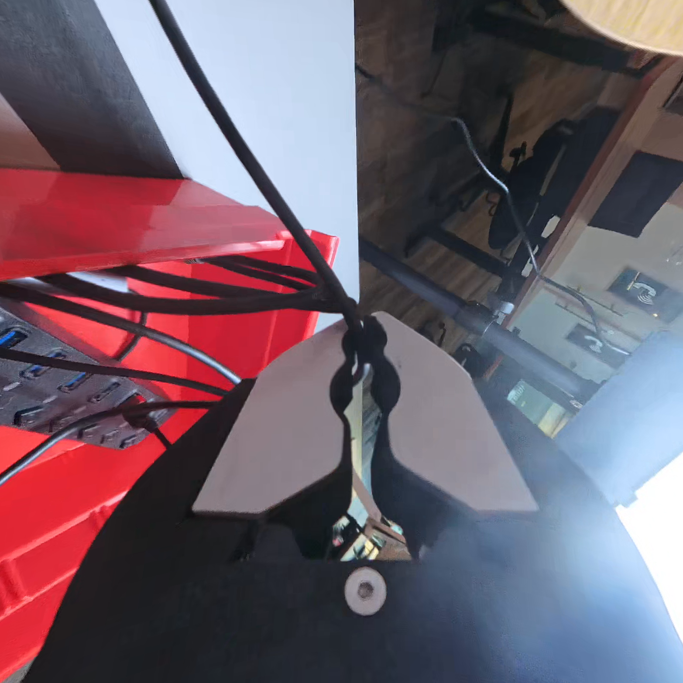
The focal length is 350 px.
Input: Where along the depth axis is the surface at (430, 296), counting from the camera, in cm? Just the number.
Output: 41.4
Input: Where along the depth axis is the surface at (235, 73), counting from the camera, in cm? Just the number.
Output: 19.4
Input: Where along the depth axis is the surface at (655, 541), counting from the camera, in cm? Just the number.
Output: 26.6
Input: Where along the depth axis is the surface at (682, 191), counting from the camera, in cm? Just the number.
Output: 313.9
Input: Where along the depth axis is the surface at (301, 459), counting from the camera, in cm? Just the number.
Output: 7.4
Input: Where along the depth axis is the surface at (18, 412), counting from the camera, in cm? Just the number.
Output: 17.4
